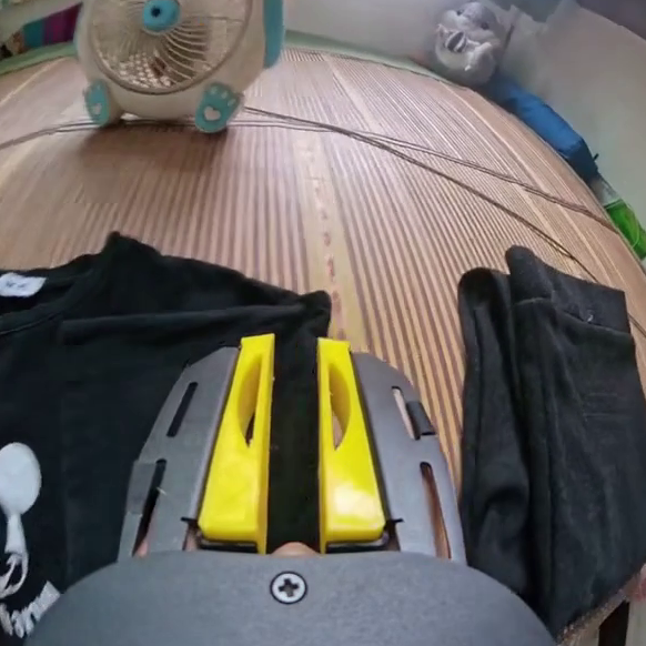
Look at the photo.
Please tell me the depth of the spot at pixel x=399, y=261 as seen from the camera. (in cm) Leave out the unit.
37.3

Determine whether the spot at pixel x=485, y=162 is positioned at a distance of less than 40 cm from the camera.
Nope

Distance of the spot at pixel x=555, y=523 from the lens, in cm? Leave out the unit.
19.3

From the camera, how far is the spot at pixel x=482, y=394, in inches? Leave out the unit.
11.1

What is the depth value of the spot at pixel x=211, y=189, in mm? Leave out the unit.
376

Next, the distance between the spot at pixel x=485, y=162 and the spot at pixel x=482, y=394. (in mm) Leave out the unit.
630

